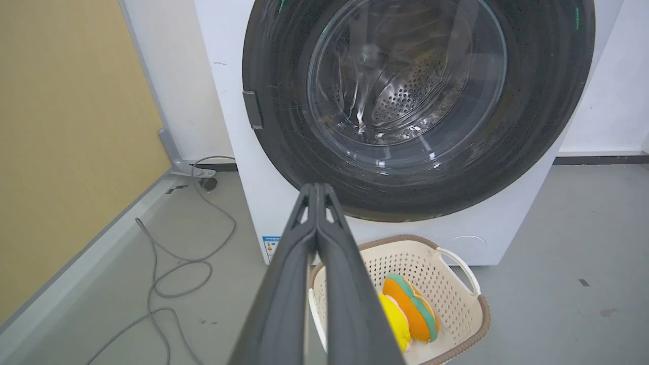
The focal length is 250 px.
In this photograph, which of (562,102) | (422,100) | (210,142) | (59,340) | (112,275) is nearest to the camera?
(562,102)

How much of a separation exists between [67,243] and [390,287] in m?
0.871

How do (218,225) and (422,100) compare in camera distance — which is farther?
(218,225)

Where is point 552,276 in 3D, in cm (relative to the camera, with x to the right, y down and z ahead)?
(59.8, 26.1, 60.9)

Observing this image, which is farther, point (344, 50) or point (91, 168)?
point (91, 168)

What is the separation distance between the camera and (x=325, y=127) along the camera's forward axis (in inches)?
18.19

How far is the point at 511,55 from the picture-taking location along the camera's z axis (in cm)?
34.6

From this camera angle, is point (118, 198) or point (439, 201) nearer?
point (439, 201)

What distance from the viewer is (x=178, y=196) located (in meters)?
1.031

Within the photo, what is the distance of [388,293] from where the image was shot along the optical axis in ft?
1.752

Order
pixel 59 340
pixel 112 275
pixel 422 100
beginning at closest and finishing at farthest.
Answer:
1. pixel 422 100
2. pixel 59 340
3. pixel 112 275

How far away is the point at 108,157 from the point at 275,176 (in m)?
0.659

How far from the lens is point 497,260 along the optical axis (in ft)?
1.990

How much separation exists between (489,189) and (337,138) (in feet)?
0.931

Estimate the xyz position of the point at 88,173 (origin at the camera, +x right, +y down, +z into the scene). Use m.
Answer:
(-0.695, -0.006, 0.713)

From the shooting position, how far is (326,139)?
0.466 metres

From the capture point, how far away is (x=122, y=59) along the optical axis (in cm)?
80.3

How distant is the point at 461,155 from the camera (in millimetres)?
424

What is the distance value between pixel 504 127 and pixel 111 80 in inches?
41.92

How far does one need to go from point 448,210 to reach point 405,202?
81mm

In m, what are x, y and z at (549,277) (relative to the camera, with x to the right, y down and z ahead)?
(0.588, 0.263, 0.607)

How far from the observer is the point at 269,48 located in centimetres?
34.8

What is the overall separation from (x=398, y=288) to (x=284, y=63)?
0.490 meters
